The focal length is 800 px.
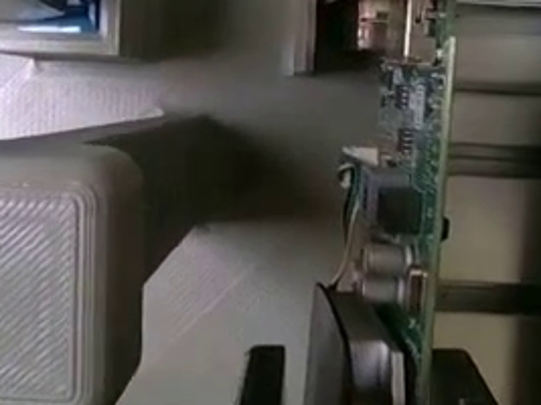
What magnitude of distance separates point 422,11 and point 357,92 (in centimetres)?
7.8

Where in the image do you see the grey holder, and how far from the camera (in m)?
(217, 197), 0.222 m

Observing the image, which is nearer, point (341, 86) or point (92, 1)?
point (92, 1)

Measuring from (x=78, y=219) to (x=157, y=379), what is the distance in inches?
6.14

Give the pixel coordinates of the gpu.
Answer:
[402,195]

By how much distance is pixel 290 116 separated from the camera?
0.218 meters

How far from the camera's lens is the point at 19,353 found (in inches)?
3.27

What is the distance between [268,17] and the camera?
0.706ft

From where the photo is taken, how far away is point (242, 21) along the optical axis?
0.708ft

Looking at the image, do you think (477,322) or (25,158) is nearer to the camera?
(25,158)

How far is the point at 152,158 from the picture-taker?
14.9 cm

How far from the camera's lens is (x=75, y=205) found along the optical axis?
82mm

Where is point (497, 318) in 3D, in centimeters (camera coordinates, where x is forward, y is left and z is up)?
(23.1, -6.6, -3.3)

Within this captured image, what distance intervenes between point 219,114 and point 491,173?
79 millimetres

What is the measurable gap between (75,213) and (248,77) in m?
0.141

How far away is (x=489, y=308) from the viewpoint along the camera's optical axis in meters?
0.230

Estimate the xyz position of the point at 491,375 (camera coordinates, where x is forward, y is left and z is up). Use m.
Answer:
(0.233, -0.064, -0.050)

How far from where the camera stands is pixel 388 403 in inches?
5.91

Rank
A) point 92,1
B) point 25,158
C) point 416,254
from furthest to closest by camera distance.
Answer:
point 92,1 > point 416,254 > point 25,158
